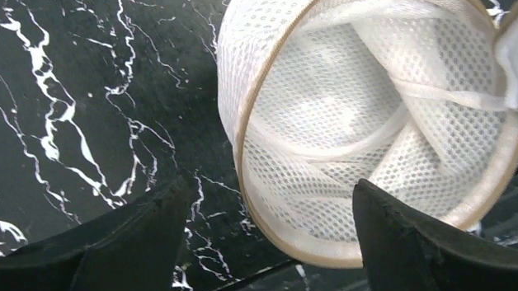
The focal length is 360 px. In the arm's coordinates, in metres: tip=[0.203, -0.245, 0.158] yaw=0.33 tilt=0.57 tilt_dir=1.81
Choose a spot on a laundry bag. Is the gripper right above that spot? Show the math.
Laundry bag: at (382, 91)
Going straight down, the gripper lands at: (261, 110)
Error right in the image ≈ 0.095 m
Error up in the image ≈ 0.015 m
Image right, in the arm's axes = (cos(yaw), sin(yaw)) = (cos(0.33), sin(0.33)) = (0.946, 0.324)
Image up, in the arm's axes = (-sin(yaw), cos(yaw)) = (-0.324, 0.946)
Move = error right × image right + error up × image up = 0.095 × (0.946, 0.324) + 0.015 × (-0.324, 0.946) = (0.085, 0.045) m
New position = tip + move = (0.203, -0.245) + (0.085, 0.045) = (0.288, -0.200) m
Length of the move = √(0.085² + 0.045²) = 0.096 m
Lined up (within 0.02 m)? 0.096 ≥ 0.02, so no
